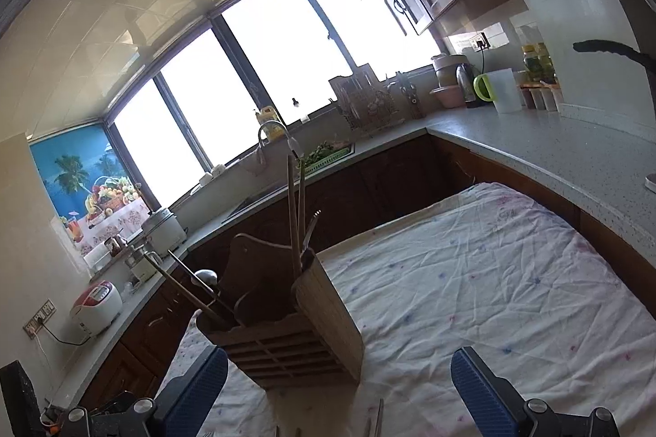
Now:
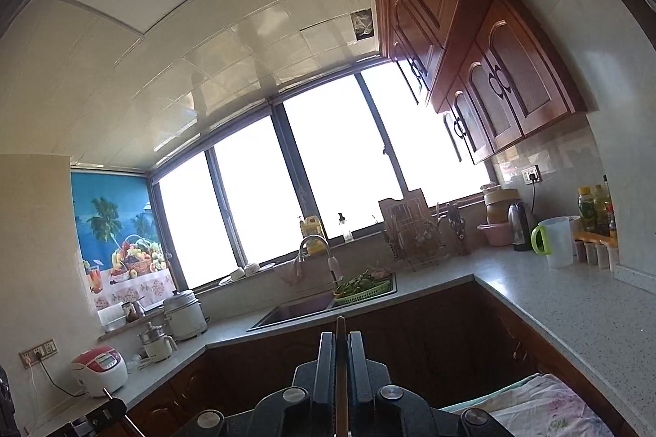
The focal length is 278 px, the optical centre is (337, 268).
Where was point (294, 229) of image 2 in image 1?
[252, 124]
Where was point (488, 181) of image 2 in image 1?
[438, 53]
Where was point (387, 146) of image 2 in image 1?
[331, 32]
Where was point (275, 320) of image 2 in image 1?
[246, 206]
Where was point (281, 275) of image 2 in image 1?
[246, 168]
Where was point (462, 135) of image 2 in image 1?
[403, 11]
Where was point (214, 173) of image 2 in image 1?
[165, 95]
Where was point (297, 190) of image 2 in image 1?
[248, 87]
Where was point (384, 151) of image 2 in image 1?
[329, 36]
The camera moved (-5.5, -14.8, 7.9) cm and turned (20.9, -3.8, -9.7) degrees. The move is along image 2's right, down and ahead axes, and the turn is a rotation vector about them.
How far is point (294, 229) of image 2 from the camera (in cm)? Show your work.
Match in image 1: (252, 124)
Lens distortion: too large to triangulate
Depth ≈ 198.1 cm
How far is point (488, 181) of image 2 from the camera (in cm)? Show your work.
Match in image 1: (438, 53)
Lens distortion: too large to triangulate
Depth ≈ 163.5 cm
